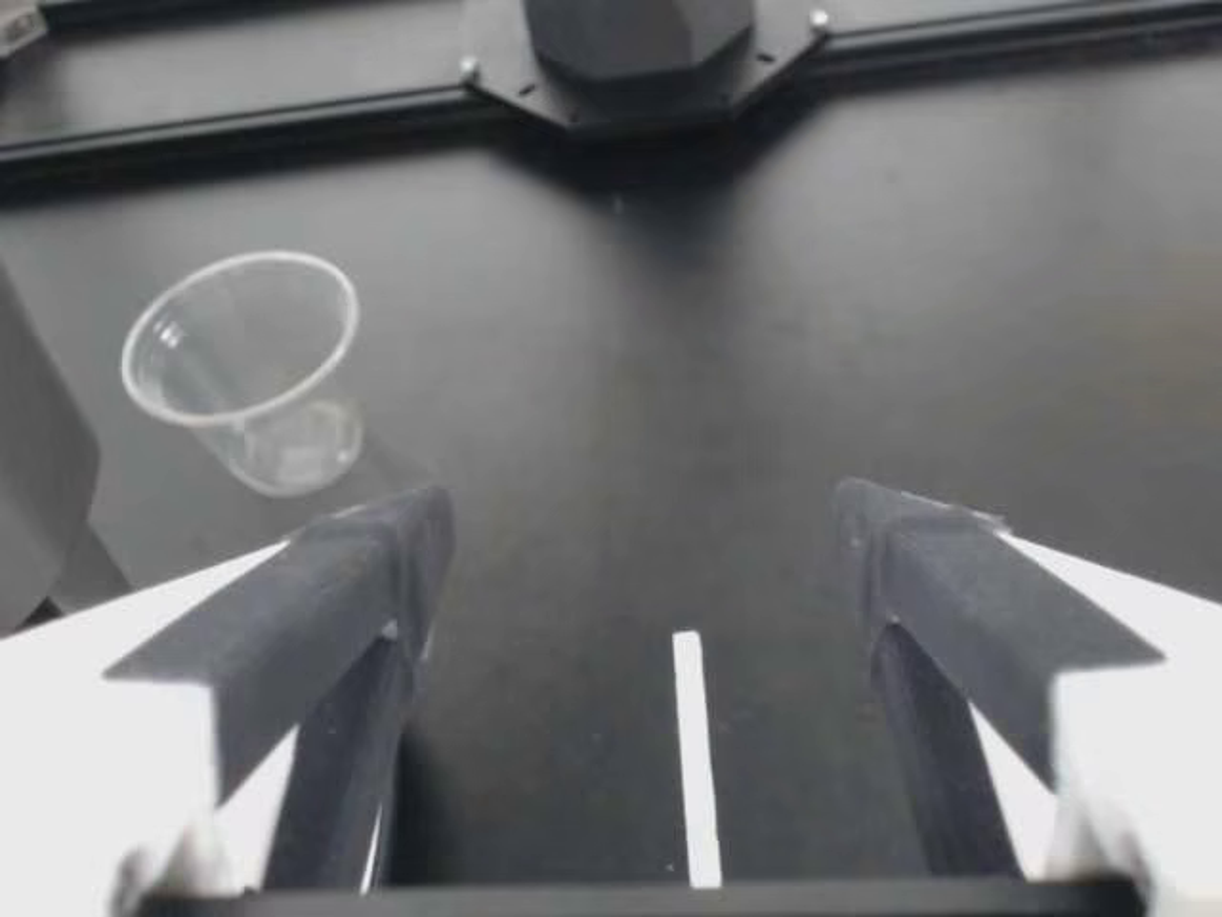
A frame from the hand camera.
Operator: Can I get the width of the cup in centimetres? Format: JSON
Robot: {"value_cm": 8.0}
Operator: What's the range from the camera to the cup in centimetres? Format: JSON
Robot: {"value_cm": 53.8}
